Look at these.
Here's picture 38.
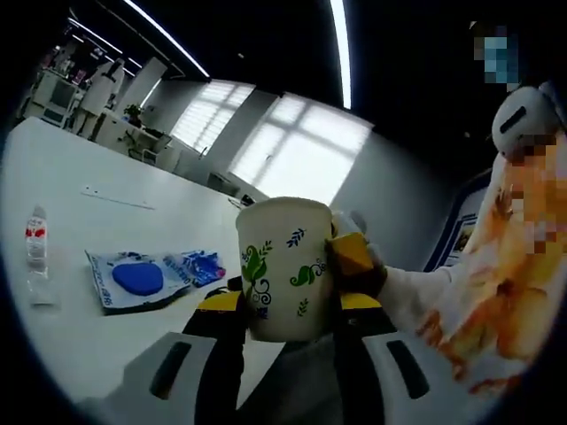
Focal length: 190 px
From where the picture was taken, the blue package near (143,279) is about 0.23 metres away.
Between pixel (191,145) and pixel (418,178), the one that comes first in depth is pixel (418,178).
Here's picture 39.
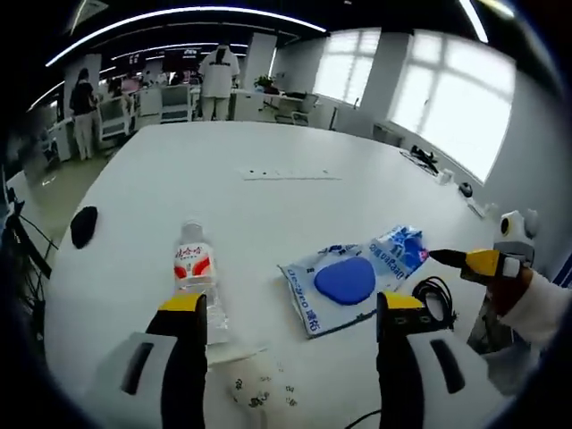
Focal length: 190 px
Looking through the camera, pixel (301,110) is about 3.01 metres away.
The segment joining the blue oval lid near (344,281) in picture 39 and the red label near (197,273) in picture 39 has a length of 0.20 metres.
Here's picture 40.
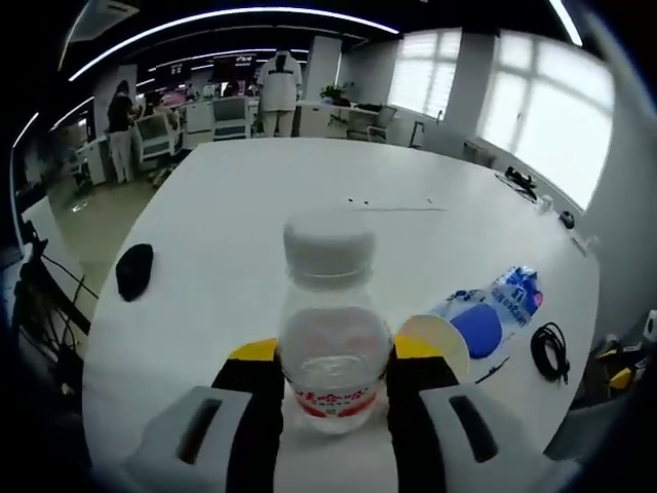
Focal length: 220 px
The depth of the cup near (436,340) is 0.16 metres.
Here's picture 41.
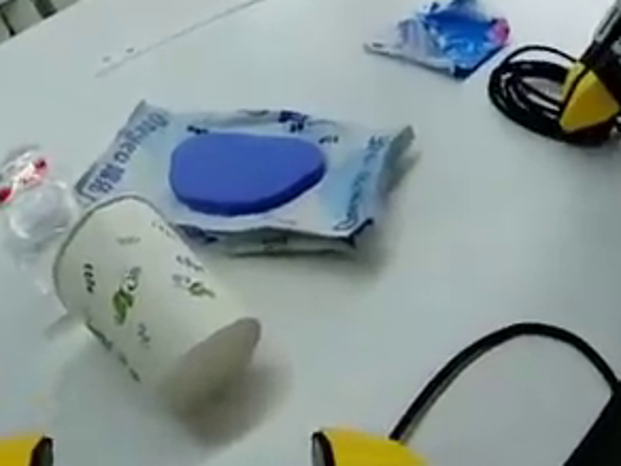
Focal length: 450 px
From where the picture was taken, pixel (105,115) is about 0.40 metres away.
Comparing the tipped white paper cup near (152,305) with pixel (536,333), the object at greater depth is pixel (536,333).
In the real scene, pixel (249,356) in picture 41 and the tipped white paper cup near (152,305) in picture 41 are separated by 0.05 metres, point to point.
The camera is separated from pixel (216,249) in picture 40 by 0.30 metres.
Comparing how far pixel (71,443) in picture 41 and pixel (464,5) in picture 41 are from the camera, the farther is pixel (464,5) in picture 41.
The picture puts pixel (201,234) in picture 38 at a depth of 0.61 metres.
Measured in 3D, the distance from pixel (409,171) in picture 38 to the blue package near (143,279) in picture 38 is 2.88 metres.
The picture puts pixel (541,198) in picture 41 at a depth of 0.25 metres.
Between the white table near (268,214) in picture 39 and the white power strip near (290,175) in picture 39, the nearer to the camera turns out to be the white table.
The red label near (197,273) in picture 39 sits 0.17 metres from the camera.
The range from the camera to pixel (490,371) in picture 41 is 0.19 metres.
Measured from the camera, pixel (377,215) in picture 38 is 2.28 metres away.
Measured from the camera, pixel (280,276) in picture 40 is 0.28 metres away.
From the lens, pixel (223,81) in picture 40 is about 1.96 metres away.
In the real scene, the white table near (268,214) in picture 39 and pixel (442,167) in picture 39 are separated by 2.43 metres, point to point.
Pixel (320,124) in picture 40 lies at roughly 2.81 metres from the camera.
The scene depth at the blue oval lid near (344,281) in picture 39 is 0.26 metres.
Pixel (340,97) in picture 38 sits 2.60 metres from the camera.
